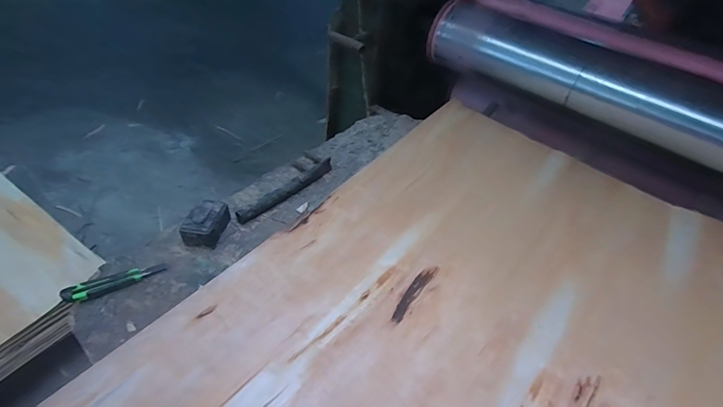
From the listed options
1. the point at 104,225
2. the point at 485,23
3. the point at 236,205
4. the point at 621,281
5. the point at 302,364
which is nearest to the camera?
the point at 302,364

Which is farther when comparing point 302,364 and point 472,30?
point 472,30

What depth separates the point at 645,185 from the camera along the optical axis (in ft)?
4.055

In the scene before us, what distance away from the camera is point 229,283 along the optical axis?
2.508 ft

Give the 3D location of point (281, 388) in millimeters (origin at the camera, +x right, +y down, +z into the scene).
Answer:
(-132, 304, 635)

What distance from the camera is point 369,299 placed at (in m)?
0.765

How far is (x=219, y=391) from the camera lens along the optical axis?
62.8cm

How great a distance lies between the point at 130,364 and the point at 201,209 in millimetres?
364

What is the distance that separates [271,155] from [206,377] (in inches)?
71.44

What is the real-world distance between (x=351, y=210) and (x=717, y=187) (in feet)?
3.274

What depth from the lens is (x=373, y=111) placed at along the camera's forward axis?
138.1 centimetres

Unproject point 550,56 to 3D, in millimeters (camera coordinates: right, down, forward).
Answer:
(537, -421, 1134)

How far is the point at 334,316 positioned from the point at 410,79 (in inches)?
42.69

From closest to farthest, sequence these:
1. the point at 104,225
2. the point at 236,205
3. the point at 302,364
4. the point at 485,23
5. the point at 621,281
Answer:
the point at 302,364 < the point at 621,281 < the point at 236,205 < the point at 485,23 < the point at 104,225

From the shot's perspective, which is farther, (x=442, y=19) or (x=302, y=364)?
(x=442, y=19)

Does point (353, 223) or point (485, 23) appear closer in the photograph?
point (353, 223)

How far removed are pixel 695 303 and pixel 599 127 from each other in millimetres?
699

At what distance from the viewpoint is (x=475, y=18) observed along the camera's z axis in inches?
49.20

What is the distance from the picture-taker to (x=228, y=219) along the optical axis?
0.949 m

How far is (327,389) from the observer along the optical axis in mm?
640

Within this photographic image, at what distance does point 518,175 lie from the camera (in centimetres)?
108.4

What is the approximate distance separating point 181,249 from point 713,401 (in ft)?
3.401

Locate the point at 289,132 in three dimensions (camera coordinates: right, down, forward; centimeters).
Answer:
(-45.0, -44.2, 243.0)
